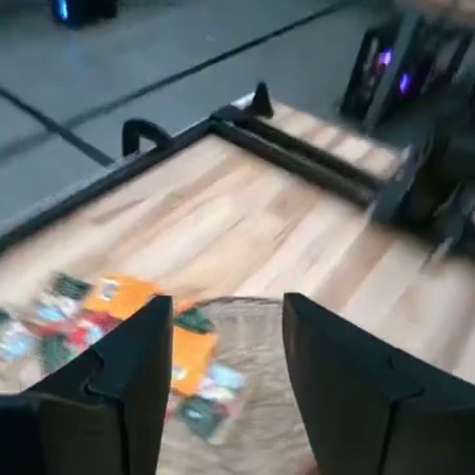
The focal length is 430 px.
Lining up with the sachets at 96,323 — what's the left/right and up/down move for the gripper, in centimetres? Digits only. Count right and up as positive.
[-11.4, -18.8]
If we only count the gripper's forward direction, how far is the sachets at 96,323 from the fingertips, in centimetres? Digits only.
31.1
